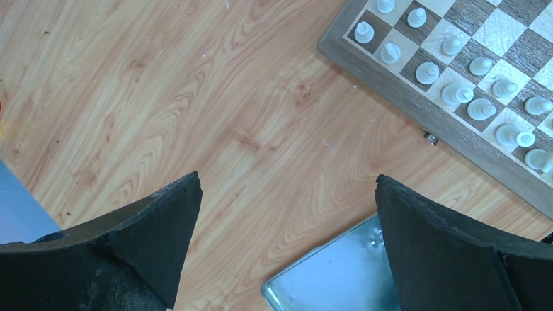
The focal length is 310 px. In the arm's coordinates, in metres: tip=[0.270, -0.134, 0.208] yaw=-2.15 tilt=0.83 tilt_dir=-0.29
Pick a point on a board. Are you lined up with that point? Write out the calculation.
Board: pixel (513, 15)
Where the gripper would land if it went straight down: (342, 143)
Error right in the image: about 0.146 m
Error up in the image: about 0.117 m
Image right, in the arm's axes = (cos(yaw), sin(yaw)) = (cos(-2.15), sin(-2.15)) = (-0.547, -0.837)
Image up, in the arm's axes = (-sin(yaw), cos(yaw)) = (0.837, -0.547)
Move = error right * image right + error up * image up = 0.146 * (-0.547, -0.837) + 0.117 * (0.837, -0.547) = (0.018, -0.186) m
New position = tip + move = (0.270, -0.134) + (0.018, -0.186) = (0.288, -0.320) m
Length of the move = sqrt(0.018^2 + (-0.186)^2) = 0.187 m
Lined up (within 0.02 m)? 0.187 >= 0.02, so no
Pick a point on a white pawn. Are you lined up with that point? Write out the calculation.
White pawn: pixel (538, 105)
Where the gripper would land if it went straight down: (342, 143)
Error right in the image: about 0.167 m
Error up in the image: about 0.041 m
Image right, in the arm's axes = (cos(yaw), sin(yaw)) = (cos(-2.15), sin(-2.15)) = (-0.547, -0.837)
Image up, in the arm's axes = (-sin(yaw), cos(yaw)) = (0.837, -0.547)
Move = error right * image right + error up * image up = 0.167 * (-0.547, -0.837) + 0.041 * (0.837, -0.547) = (-0.057, -0.162) m
New position = tip + move = (0.270, -0.134) + (-0.057, -0.162) = (0.213, -0.296) m
Length of the move = sqrt((-0.057)^2 + (-0.162)^2) = 0.172 m
Lined up (within 0.02 m)? 0.172 >= 0.02, so no
